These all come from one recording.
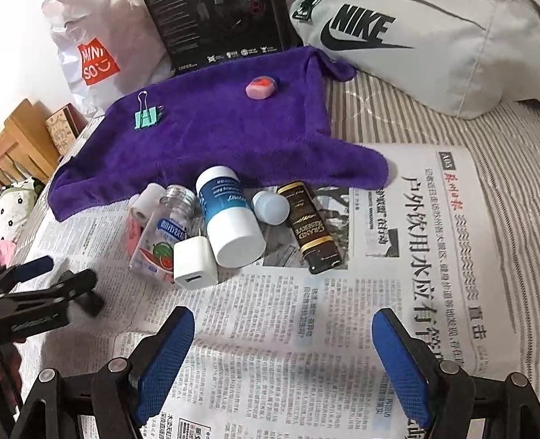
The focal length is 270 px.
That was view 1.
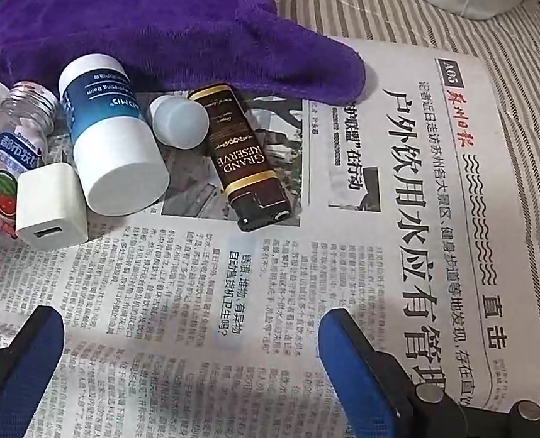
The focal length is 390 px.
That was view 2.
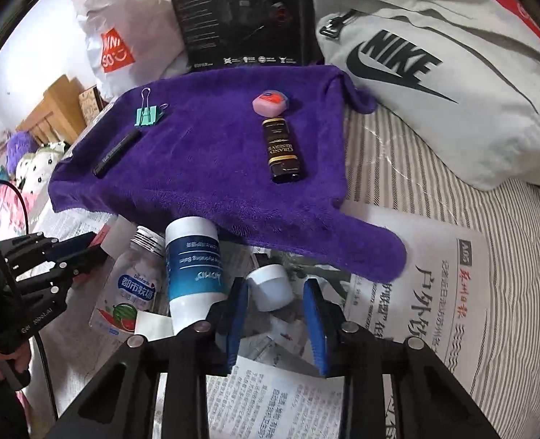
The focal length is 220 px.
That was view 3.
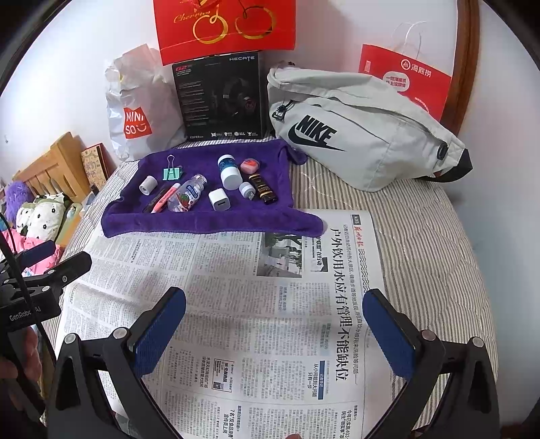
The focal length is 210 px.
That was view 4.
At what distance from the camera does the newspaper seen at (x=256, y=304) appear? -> ~24.6 cm.
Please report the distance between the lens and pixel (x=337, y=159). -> ~36.3 cm.
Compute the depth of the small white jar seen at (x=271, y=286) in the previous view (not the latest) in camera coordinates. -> ~11.4 cm.
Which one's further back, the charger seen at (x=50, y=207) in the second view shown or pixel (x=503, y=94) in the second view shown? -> Pixel (x=503, y=94) in the second view shown.
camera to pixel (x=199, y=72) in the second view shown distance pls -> ~18.1 cm.
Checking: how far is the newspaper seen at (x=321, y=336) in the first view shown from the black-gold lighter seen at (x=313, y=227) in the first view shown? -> ~7.5 cm.
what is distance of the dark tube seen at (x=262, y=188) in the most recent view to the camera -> ~35.6 cm.
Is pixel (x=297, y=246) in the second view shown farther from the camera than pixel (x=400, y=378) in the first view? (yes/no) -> Yes.
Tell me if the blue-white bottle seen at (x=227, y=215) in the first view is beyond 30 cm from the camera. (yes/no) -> No.
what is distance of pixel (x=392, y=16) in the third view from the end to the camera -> ~23.5 cm.
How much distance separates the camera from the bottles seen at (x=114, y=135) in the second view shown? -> ~14.0 cm.
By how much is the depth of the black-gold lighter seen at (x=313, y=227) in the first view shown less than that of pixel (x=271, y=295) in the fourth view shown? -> 6.7 cm.
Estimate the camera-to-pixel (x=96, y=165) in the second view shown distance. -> ~13.6 cm.
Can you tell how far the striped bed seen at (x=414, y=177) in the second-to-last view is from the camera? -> ~16.9 cm.
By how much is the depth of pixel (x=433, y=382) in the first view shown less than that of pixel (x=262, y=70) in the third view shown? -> 17.1 cm.
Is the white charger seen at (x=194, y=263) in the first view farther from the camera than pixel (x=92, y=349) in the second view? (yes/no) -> Yes.
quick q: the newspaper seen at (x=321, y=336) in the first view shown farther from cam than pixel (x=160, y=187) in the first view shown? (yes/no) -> No.
